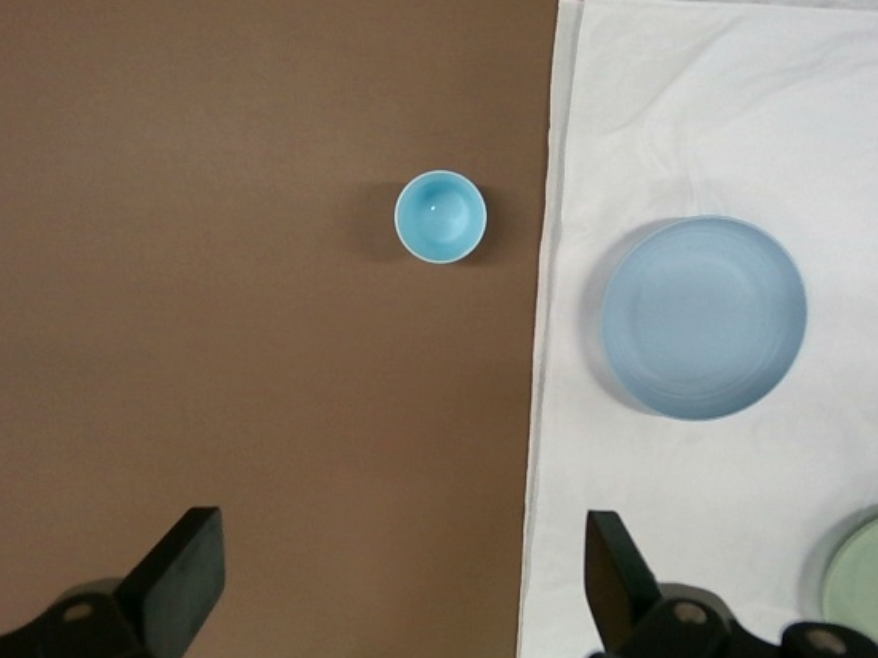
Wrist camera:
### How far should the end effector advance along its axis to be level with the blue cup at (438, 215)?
~0.432 metres.

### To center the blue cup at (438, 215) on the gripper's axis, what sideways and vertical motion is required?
Right: 0.006 metres, then up: 0.118 metres.

